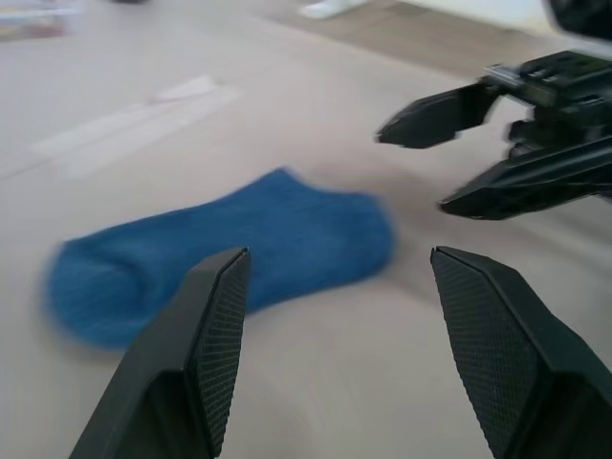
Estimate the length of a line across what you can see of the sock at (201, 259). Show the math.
Actual span: about 16.4 cm
Opposite edges: (50, 305), (379, 206)
Apparent span = sqrt((379 - 50)^2 + (305 - 206)^2) = 344 px
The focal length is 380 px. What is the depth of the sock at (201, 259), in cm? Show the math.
Depth = focal length * actual span / apparent span = 380 * 16.4 / 344 = 18.1 cm
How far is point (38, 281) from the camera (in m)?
0.167
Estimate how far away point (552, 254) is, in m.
0.201
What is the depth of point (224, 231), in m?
0.196
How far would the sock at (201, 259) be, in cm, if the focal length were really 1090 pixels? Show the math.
Depth = focal length * actual span / apparent span = 1090 * 16.4 / 344 = 52.0 cm
